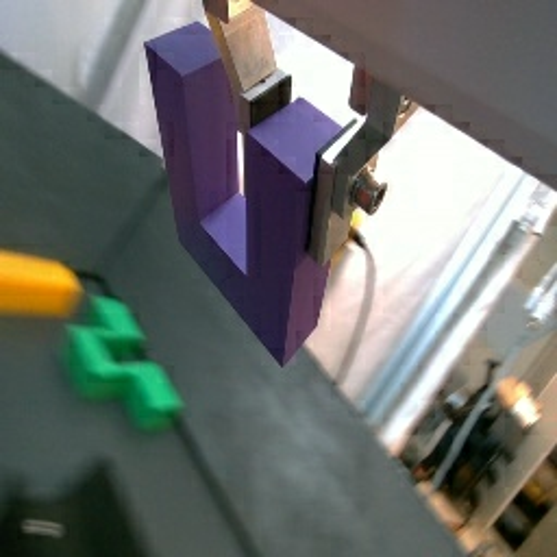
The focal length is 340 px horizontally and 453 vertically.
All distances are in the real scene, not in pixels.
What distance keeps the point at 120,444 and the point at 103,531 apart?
10.2 centimetres

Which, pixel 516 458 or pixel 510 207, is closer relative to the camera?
pixel 510 207

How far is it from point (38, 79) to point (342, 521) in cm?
61.3

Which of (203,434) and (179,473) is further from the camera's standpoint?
(203,434)

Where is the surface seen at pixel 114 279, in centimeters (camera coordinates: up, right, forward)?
(0.2, -26.3, 56.6)

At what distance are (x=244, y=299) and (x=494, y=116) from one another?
13.8 centimetres

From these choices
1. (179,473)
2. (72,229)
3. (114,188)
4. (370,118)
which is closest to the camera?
(370,118)

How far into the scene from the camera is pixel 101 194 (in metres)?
0.568

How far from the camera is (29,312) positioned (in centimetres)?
41.8

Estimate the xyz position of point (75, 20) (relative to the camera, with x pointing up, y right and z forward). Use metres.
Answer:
(0.483, -0.487, 0.833)

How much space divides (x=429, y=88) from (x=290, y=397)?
45.6cm

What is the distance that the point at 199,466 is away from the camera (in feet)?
1.457

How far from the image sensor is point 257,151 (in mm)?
126

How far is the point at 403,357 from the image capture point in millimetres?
542

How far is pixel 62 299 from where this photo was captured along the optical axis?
0.443 metres

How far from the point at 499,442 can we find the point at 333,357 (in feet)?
10.759

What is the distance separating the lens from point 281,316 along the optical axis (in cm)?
16.5

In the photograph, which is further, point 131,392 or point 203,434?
point 203,434

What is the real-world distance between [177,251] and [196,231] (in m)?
0.422

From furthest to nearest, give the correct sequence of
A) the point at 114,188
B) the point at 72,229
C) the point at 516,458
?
the point at 516,458 > the point at 114,188 > the point at 72,229

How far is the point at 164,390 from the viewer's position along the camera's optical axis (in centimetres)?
44.4

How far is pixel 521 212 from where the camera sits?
485 millimetres

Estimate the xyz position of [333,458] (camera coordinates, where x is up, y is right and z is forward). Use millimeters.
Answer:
(-181, 84, 463)
